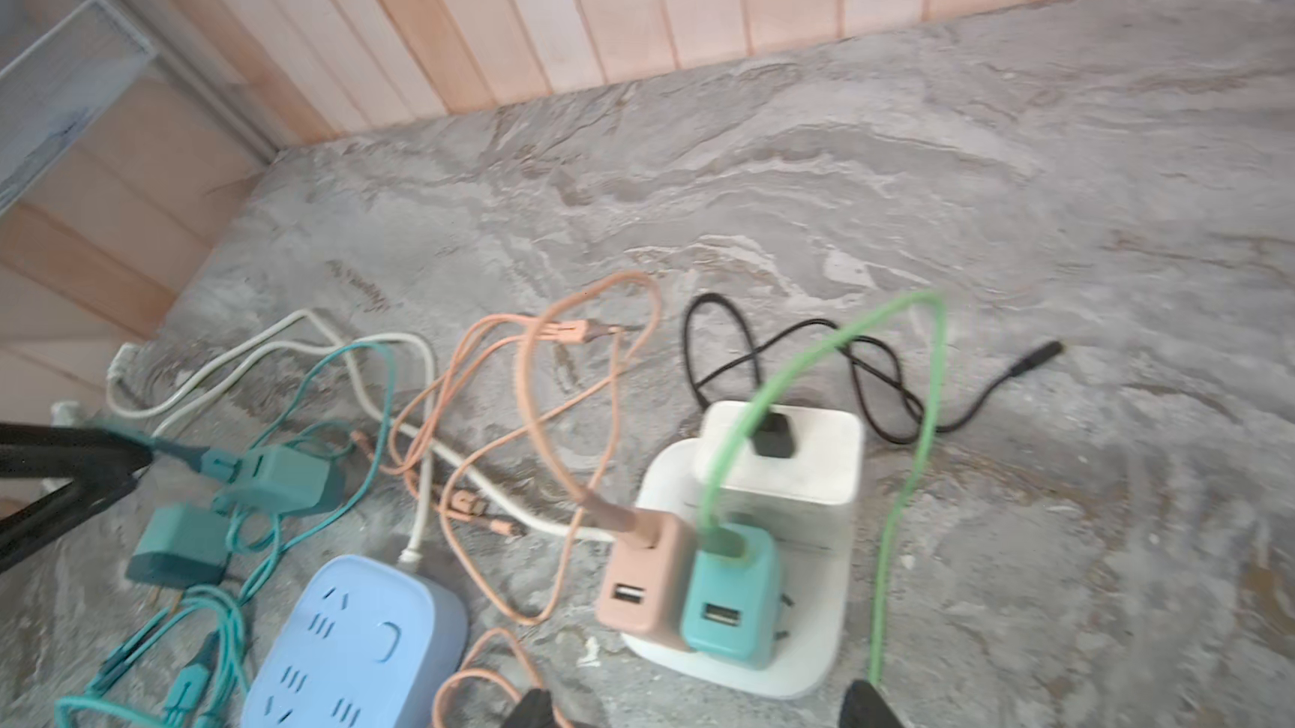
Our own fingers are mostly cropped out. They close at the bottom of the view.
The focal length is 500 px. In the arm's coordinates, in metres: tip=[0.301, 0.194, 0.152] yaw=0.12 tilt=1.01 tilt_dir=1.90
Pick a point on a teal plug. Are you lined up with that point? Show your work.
Teal plug: pixel (728, 609)
Where the gripper would land, going straight down: (784, 720)
Error right in the picture ≈ -0.004 m
Error up in the picture ≈ 0.029 m
Picture right, in the arm's axes = (cos(yaw), sin(yaw)) = (cos(0.12), sin(0.12)) = (0.993, 0.120)
Picture up, in the arm's axes = (-sin(yaw), cos(yaw)) = (-0.120, 0.993)
Move = error right × picture right + error up × picture up = -0.004 × (0.993, 0.120) + 0.029 × (-0.120, 0.993) = (-0.007, 0.028) m
New position = tip + move = (0.301, 0.194) + (-0.007, 0.028) = (0.294, 0.222) m
Distance to move = √((-0.007)² + 0.028²) = 0.029 m
Lined up (within 0.02 m)? 0.029 ≥ 0.02, so no
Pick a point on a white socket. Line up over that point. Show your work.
White socket: pixel (818, 609)
Where the gripper would land, going straight down: (784, 720)
Error right in the picture ≈ 0.021 m
Error up in the picture ≈ 0.035 m
Picture right, in the arm's axes = (cos(yaw), sin(yaw)) = (cos(0.12), sin(0.12)) = (0.993, 0.120)
Picture up, in the arm's axes = (-sin(yaw), cos(yaw)) = (-0.120, 0.993)
Move = error right × picture right + error up × picture up = 0.021 × (0.993, 0.120) + 0.035 × (-0.120, 0.993) = (0.017, 0.037) m
New position = tip + move = (0.301, 0.194) + (0.017, 0.037) = (0.318, 0.231) m
Distance to move = √(0.017² + 0.037²) = 0.041 m
Lined up to begin with (within 0.02 m)? 0.041 ≥ 0.02, so no
